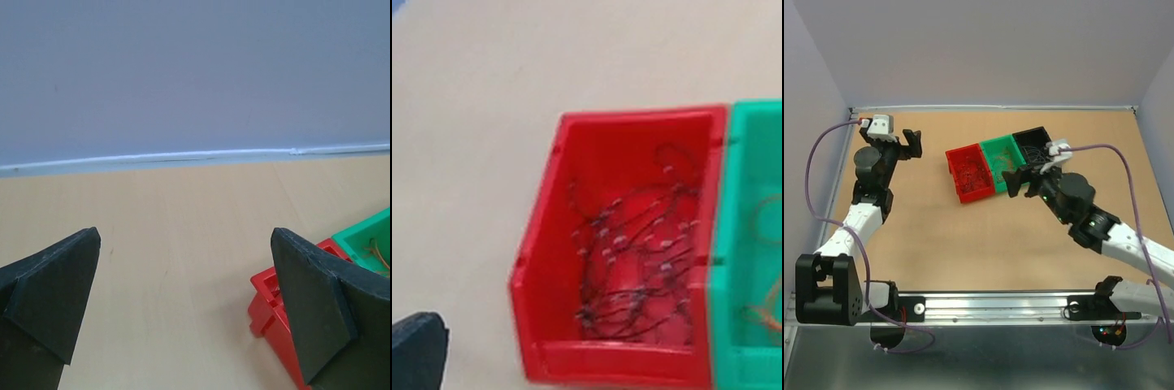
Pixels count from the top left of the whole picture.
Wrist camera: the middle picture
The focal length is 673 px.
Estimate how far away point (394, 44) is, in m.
0.708
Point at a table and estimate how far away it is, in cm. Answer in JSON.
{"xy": [447, 166], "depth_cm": 57.9}
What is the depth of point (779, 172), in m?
0.464
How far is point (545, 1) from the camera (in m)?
0.687
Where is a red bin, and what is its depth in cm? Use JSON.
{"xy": [608, 357], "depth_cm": 39.5}
